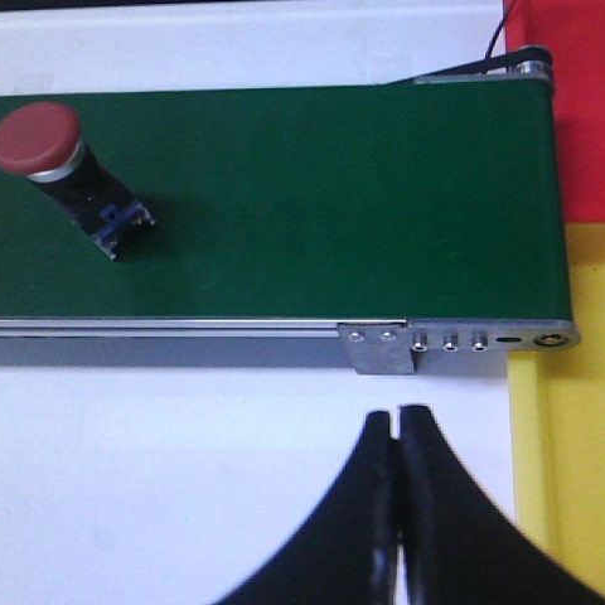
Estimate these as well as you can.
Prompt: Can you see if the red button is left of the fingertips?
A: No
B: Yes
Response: B: Yes

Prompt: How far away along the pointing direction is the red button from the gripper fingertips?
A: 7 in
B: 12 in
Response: A: 7 in

